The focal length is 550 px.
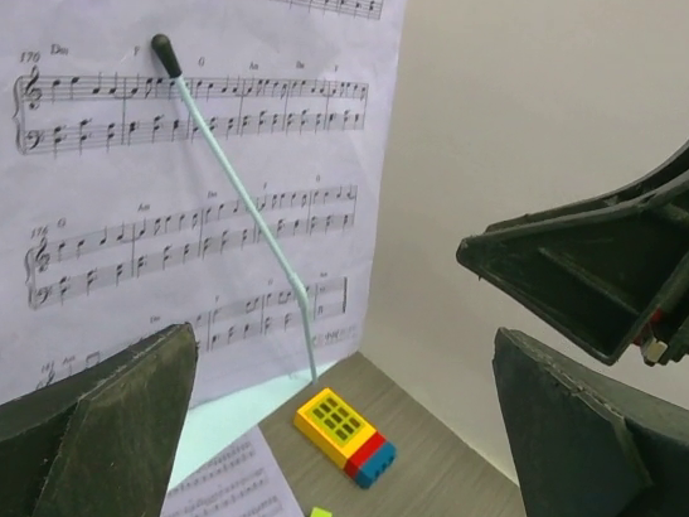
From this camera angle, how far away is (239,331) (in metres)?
0.263

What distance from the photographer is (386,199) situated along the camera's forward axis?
0.799 meters

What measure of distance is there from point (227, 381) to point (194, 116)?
0.452ft

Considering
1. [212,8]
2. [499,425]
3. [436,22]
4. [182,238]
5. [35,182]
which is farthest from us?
[499,425]

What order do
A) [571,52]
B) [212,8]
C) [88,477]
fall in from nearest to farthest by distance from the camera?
[88,477] → [212,8] → [571,52]

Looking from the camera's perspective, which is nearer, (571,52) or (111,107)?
(111,107)

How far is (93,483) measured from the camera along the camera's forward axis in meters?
0.092

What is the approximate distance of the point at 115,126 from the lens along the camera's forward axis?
0.175 meters

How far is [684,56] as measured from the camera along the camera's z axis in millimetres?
506

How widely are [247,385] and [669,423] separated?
0.230m

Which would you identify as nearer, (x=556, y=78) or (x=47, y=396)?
(x=47, y=396)

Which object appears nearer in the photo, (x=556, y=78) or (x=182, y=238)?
(x=182, y=238)

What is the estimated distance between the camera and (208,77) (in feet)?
0.636

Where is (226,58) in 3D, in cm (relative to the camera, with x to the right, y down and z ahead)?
(-4.2, -7.1, 19.6)

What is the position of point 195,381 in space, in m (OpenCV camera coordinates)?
(-0.070, 0.058, 0.257)

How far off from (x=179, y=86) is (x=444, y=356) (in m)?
0.711

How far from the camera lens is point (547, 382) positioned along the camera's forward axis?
0.355 ft

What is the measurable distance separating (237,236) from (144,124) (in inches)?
2.68

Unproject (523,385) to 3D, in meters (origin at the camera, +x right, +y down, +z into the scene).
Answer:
(0.041, 0.029, 0.124)

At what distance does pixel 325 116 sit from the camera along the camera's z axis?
253 millimetres

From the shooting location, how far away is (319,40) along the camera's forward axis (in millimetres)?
233

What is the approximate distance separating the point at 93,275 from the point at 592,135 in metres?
0.546

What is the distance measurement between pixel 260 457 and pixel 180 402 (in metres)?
0.598
